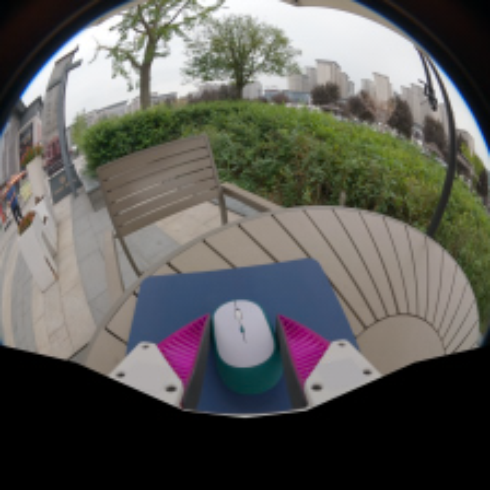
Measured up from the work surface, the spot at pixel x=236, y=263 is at 0.0 cm.
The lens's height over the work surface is 20.0 cm.
